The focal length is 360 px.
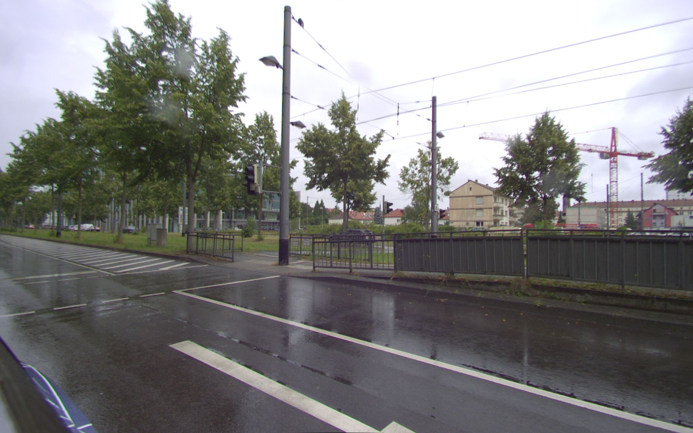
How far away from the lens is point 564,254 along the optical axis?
625 centimetres

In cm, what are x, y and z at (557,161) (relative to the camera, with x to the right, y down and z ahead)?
(1542, -373, 2569)

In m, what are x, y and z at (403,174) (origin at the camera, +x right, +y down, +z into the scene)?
(6.17, -3.96, 35.70)

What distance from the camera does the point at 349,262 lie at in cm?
973

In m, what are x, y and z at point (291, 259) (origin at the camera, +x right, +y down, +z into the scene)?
(-1.56, 1.36, 11.32)

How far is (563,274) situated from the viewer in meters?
6.24

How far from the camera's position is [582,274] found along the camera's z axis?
6.04m

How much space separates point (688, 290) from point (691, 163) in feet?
76.9

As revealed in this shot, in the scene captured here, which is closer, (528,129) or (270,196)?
(528,129)

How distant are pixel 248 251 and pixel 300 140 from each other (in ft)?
40.0

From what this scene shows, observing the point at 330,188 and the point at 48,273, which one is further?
the point at 330,188

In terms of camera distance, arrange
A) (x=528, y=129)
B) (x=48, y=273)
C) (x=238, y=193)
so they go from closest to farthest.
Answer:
(x=48, y=273)
(x=528, y=129)
(x=238, y=193)

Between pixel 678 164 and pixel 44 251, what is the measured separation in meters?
34.5

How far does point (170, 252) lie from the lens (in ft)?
47.3

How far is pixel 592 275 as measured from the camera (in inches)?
233

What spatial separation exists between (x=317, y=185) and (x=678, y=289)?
2299cm

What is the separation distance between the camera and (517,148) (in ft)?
90.1

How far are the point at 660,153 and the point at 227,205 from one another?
5692 centimetres

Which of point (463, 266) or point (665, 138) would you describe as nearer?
point (463, 266)

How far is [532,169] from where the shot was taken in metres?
27.4

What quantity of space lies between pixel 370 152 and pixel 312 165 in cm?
530

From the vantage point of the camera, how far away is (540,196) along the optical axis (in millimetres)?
27377

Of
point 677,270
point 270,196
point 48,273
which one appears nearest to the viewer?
point 677,270
